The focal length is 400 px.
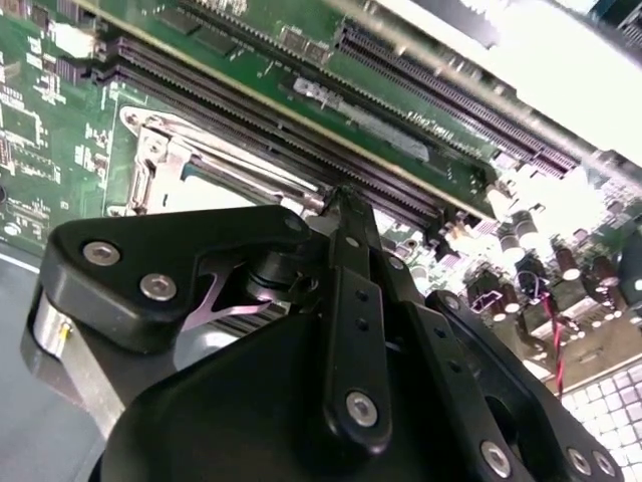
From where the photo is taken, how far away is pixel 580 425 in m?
0.091

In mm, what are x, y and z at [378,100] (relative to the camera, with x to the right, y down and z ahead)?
(20, -47, 137)

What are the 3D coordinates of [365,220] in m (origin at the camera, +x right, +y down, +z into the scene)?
(0.016, -0.006, 0.143)

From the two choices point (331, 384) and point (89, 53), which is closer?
point (331, 384)

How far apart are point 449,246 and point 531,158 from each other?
0.142 ft

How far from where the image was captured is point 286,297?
116mm

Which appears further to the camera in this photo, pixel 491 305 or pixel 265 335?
pixel 491 305

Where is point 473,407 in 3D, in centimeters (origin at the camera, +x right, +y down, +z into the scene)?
(2.9, 3.2, 7.5)

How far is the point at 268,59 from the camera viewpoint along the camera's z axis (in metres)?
0.124

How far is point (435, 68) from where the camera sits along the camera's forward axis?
0.396 feet

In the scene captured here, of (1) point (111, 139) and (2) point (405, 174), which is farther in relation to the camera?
(1) point (111, 139)

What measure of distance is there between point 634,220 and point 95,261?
0.182 m

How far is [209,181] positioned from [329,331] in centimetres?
10.5

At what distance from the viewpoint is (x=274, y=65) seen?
123 millimetres

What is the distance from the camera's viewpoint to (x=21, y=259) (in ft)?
0.729

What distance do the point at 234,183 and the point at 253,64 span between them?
57mm

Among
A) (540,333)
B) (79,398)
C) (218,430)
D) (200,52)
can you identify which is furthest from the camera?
(540,333)

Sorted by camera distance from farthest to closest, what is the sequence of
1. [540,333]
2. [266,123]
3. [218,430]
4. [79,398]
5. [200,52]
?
[540,333], [266,123], [200,52], [79,398], [218,430]

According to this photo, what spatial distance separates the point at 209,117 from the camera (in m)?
0.147

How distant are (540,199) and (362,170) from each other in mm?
70

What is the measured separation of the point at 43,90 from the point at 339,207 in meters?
0.125

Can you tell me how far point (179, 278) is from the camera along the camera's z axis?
0.077 meters

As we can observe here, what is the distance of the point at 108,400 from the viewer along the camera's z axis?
0.067 m
